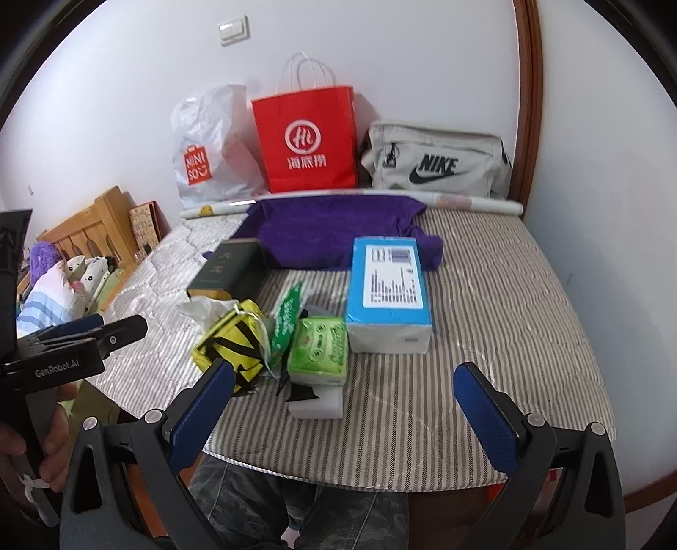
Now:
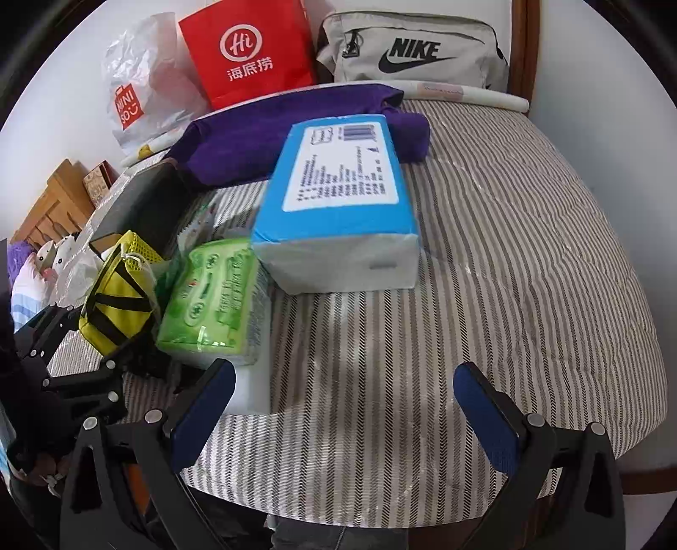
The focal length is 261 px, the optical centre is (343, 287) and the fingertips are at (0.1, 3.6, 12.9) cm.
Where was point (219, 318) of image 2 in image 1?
[332, 358]
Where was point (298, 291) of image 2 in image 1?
[360, 350]
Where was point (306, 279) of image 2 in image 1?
[368, 344]
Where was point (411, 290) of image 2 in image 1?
[424, 354]
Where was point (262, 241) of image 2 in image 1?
[352, 322]
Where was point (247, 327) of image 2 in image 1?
[345, 365]
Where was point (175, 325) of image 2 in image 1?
[302, 360]
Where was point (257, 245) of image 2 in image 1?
[350, 324]
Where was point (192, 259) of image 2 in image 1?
[305, 325]
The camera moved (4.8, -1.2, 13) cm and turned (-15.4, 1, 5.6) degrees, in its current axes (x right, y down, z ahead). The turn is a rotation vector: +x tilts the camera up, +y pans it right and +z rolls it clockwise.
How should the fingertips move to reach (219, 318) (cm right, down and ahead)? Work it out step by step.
Same point in image 1: (332, 358)
Lens distortion: too large to triangulate
Depth by eye ≈ 11.3 cm
Right of the camera ≈ -5.9 cm
Down from the camera ≈ 1.5 cm
From the fingertips = (right, down, depth) - fingertips = (-5.9, 1.5, 11.3) - (0.1, 3.6, 12.9) = (-6.0, -2.1, -1.6) cm
Is that point where the fingertips would close? no
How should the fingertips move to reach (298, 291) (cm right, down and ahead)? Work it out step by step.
Same point in image 1: (360, 350)
Lens distortion: small
Without the rotation = (360, 350) rotated by (15.4, -1, -5.6) degrees = (358, 277)
Parallax in x = 358 - 298 = 60 px
Pixels from centre = 358 - 343 = 15 px
Depth = (focal length × move right - pixels from centre × move ahead) / parallax = (261 × 4.8 - 15 × 13) / 60 = (1252.8 - 195) / 60 = 1057.8 / 60 = 17.6 cm
Right of the camera = (x - centre x) × depth / focal length = (298 - 343) × 17.6 / 261 = -3.0 cm
Down from the camera = (y - centre y) × depth / focal length = (291 - 287) × 17.6 / 261 = 0.3 cm
From the fingertips = (right, down, depth) - fingertips = (-3.0, 0.3, 17.6) - (0.1, 3.6, 12.9) = (-3.1, -3.3, 4.7) cm
Is that point where the fingertips would close? no
